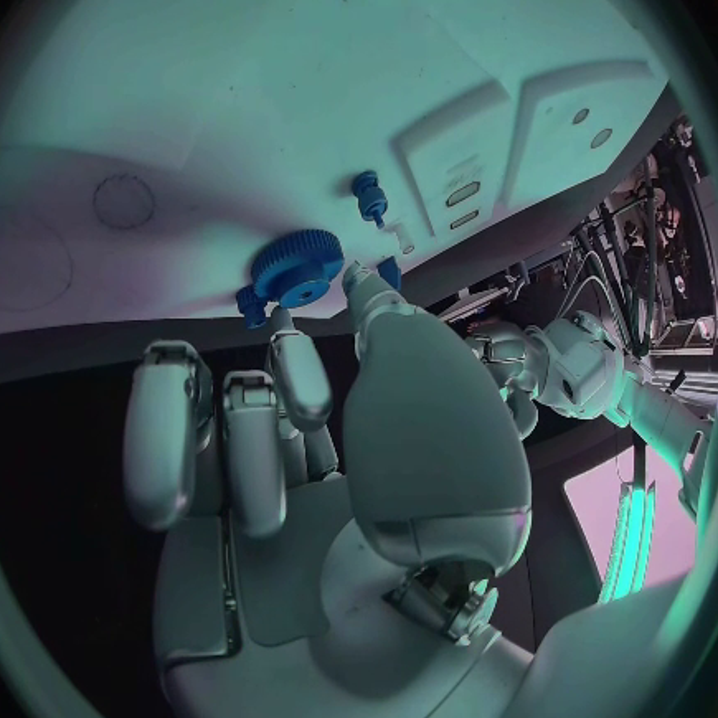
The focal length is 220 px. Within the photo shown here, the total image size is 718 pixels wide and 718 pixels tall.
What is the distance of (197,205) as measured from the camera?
2.48 inches

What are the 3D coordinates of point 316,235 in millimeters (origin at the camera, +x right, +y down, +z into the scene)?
(-23, -54, 112)

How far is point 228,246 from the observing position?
0.308 ft

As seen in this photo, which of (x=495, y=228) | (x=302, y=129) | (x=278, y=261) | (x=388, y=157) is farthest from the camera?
(x=495, y=228)

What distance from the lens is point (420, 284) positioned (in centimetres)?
33.6

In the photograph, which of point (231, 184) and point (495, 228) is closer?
point (231, 184)

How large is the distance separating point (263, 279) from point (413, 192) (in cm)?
9.6

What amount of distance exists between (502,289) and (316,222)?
147.9 centimetres

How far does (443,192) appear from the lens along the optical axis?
10.9 centimetres

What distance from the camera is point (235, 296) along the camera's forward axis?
5.52 inches

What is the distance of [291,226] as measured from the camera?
0.103 m

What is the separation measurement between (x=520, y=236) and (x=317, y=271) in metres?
0.335

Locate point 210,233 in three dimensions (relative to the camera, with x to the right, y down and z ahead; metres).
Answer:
(-0.066, -0.045, 0.080)

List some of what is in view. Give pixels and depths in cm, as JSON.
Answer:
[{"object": "gear", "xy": [296, 266], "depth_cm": 11.7}]

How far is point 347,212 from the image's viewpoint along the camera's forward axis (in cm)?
11.1

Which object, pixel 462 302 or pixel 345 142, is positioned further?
pixel 462 302

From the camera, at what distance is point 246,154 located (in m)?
0.056

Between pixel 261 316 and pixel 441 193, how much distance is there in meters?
0.132
